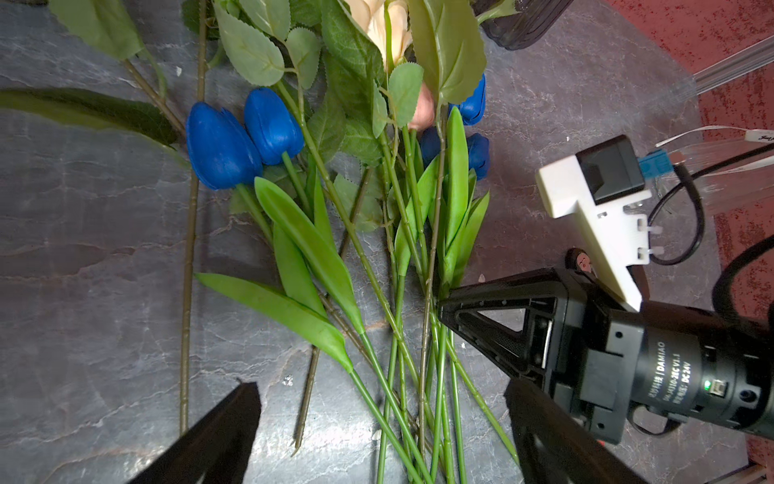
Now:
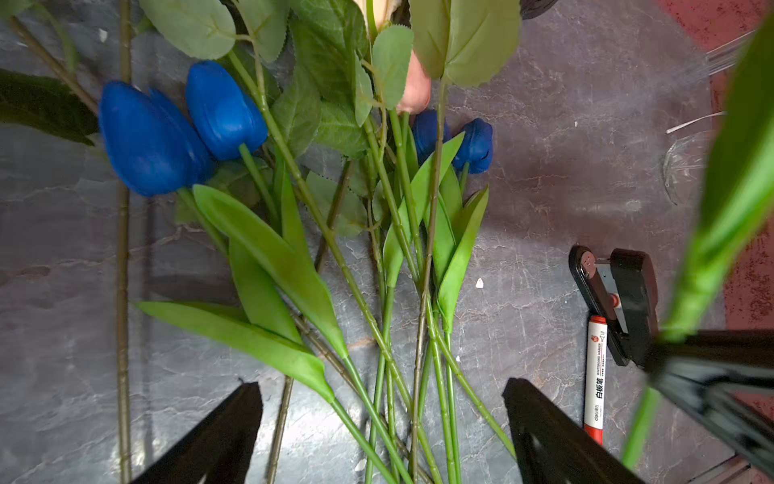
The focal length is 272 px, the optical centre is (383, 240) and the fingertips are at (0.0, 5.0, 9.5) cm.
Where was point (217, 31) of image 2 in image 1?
[271, 65]
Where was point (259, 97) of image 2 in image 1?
[299, 115]
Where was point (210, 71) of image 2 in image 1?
[265, 94]
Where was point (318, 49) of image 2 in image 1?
[345, 78]
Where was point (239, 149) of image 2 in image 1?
[282, 156]
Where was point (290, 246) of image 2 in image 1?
[320, 234]
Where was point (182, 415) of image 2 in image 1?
[229, 376]
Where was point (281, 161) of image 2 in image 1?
[313, 166]
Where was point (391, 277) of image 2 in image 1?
[401, 267]
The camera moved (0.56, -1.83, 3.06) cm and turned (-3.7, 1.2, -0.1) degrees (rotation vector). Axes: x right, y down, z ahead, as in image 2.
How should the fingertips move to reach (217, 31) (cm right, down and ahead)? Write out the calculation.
In image 1: (271, 65)
Lens distortion: small
Corrected for the turn = (271, 65) rotated by (3.7, -1.2, 0.1) degrees = (259, 37)
Shift in x = 259 − 217 = 42 px
Pixels from centre = 259 − 383 = -124 px
Depth = (focal length × move right − pixels from centre × move ahead) / shift = (272 × 0.56 − (-124) × 3.06) / 42 = (152.32 − (-379.44)) / 42 = 531.76 / 42 = 12.7 cm
Right of the camera ≈ -7.8 cm
Down from the camera ≈ -9.2 cm
Offset = (right, down, depth) − fingertips = (-7.8, -9.2, 12.7) − (0.0, 5.0, 9.5) = (-7.8, -14.2, 3.2) cm
Between the fingers? no
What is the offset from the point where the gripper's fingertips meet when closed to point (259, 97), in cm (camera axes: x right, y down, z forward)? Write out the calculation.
In image 1: (299, 115)
Lens distortion: small
Corrected for the turn = (299, 115) rotated by (3.7, -1.2, 0.1) degrees = (290, 92)
Shift in x = 290 − 259 = 31 px
Pixels from centre = 290 − 383 = -93 px
Depth = (focal length × move right − pixels from centre × move ahead) / shift = (272 × 0.56 − (-93) × 3.06) / 31 = (152.32 − (-284.58)) / 31 = 436.9 / 31 = 14.1 cm
Right of the camera ≈ -6.5 cm
Down from the camera ≈ -7.0 cm
Offset = (right, down, depth) − fingertips = (-6.5, -7.0, 14.1) − (0.0, 5.0, 9.5) = (-6.5, -12.0, 4.6) cm
Between the fingers? no
